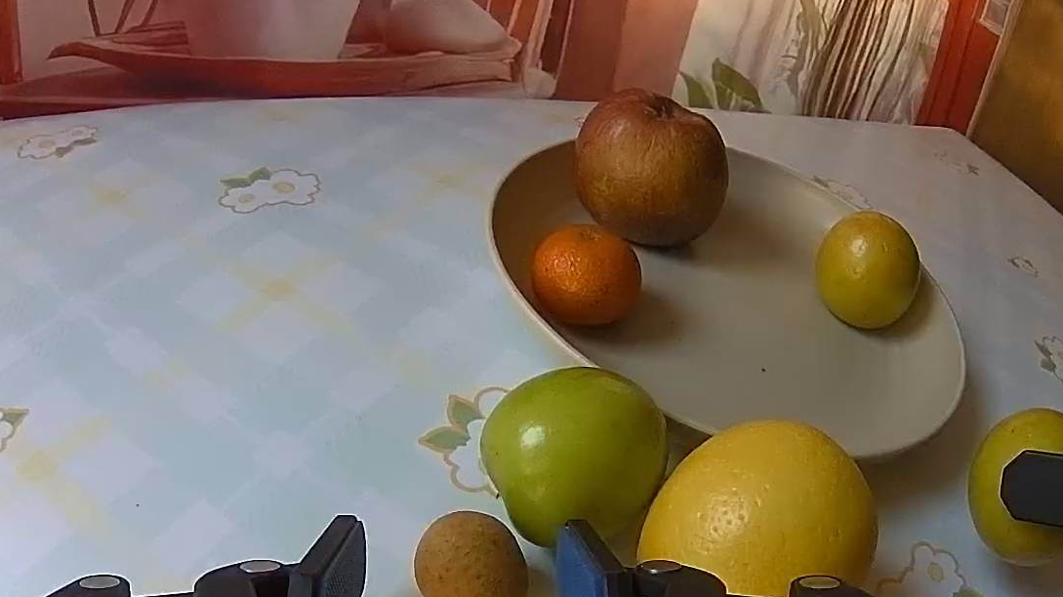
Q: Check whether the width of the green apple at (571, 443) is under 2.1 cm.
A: No
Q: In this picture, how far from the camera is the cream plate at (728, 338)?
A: Around 25.9 cm
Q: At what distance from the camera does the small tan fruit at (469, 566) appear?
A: Around 16.2 cm
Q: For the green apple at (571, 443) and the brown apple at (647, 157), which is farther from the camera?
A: The brown apple
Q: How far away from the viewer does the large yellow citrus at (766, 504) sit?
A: Around 14.7 cm
